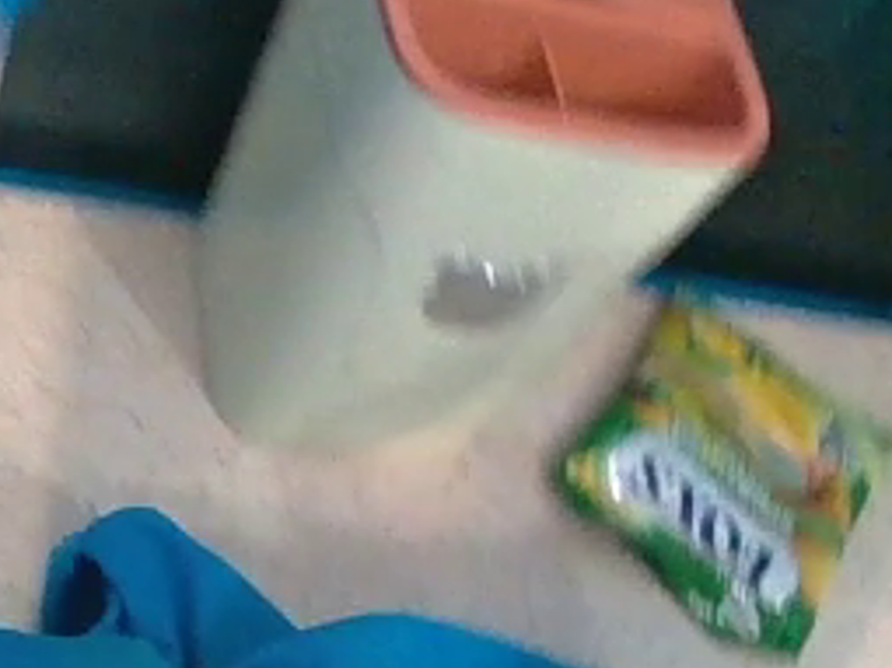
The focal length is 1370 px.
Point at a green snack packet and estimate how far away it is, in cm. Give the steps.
Pixel: (729, 470)
Opposite edges: (603, 400), (841, 560)
Apparent size = √((841 − 603)² + (560 − 400)²) = 287 px
Real size ≈ 12.9 cm
Depth = focal length × real size ÷ apparent size = 1370 × 12.9 ÷ 287 = 61.6 cm
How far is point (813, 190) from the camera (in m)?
0.654
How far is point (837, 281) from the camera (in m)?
0.723
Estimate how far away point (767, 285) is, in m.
0.711
